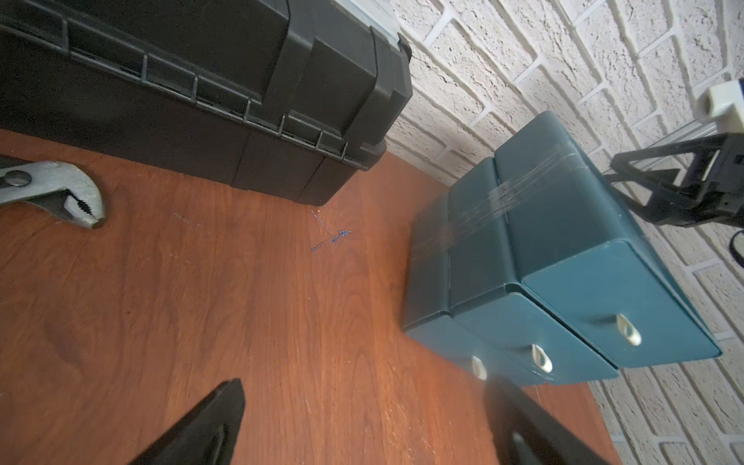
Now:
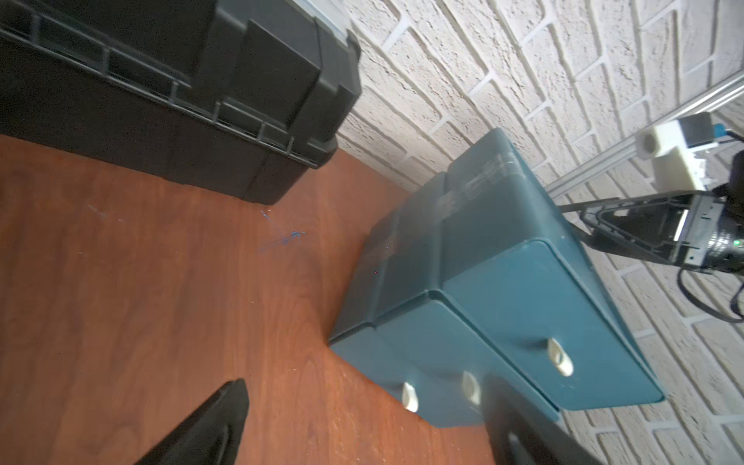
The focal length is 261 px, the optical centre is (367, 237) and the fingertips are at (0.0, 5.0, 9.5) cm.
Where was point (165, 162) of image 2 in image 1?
[233, 172]
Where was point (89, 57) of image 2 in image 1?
[183, 86]
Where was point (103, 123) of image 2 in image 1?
[187, 141]
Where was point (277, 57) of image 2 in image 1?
[337, 69]
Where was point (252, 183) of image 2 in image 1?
[305, 186]
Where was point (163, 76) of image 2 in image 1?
[239, 97]
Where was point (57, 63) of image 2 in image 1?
[158, 94]
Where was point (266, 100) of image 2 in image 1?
[324, 110]
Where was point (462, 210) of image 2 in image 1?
[526, 204]
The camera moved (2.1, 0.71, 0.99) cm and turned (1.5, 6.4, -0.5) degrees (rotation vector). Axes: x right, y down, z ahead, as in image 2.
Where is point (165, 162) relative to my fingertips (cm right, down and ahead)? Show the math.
Match in image 1: (233, 172)
Lens distortion: small
Without the rotation = (233, 172) rotated by (-1.5, -6.4, 0.5) degrees = (195, 174)
Parallax in x = 195 - 165 = 30 px
Pixels from centre = 195 - 367 = -172 px
Depth = (focal length * move right - pixels from centre * move ahead) / parallax = (261 * 2.1 - (-172) * 0.99) / 30 = (548.1 - (-170.28)) / 30 = 718.38 / 30 = 23.9 cm
Right of the camera ~ -18.5 cm
Down from the camera ~ -6.4 cm
From the fingertips = (right, down, depth) - fingertips = (-18.5, -6.4, 23.9) - (0.0, 5.0, 9.5) = (-18.5, -11.4, 14.4) cm
Would closing now pinch that exact spot? no
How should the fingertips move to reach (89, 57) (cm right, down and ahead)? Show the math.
Match in image 1: (183, 86)
Lens distortion: small
Without the rotation = (183, 86) rotated by (-1.5, -6.4, 0.5) degrees = (140, 80)
Parallax in x = 140 - 89 = 51 px
Pixels from centre = 140 - 367 = -227 px
Depth = (focal length * move right - pixels from centre * move ahead) / parallax = (261 * 2.1 - (-227) * 0.99) / 51 = (548.1 - (-224.73)) / 51 = 772.83 / 51 = 15.2 cm
Right of the camera ~ -16.3 cm
Down from the camera ~ -9.9 cm
From the fingertips = (right, down, depth) - fingertips = (-16.3, -9.9, 15.2) - (0.0, 5.0, 9.5) = (-16.3, -14.9, 5.7) cm
Would closing now pinch that exact spot? no
